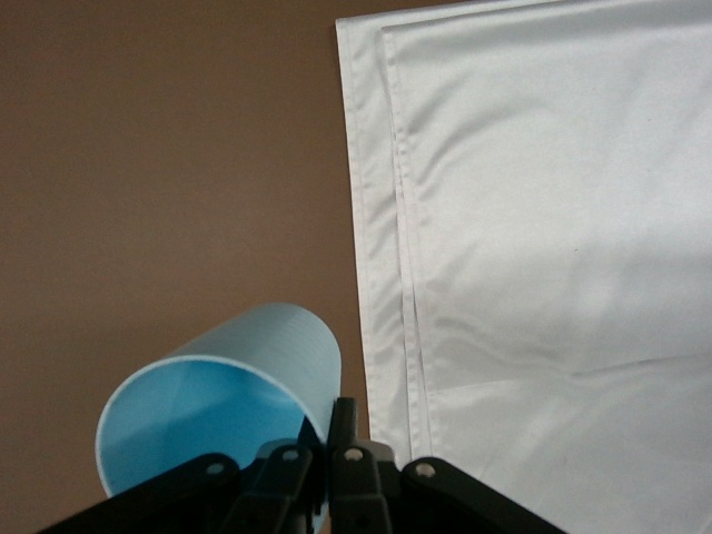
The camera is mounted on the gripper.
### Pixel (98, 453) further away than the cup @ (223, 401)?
no

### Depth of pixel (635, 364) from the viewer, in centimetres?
~42.5 centimetres

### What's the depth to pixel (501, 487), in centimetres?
~43.9 centimetres

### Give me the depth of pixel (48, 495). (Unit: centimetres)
~46.2 centimetres

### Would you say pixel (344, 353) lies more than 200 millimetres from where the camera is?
yes

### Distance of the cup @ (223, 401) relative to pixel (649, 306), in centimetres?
~41.3 centimetres

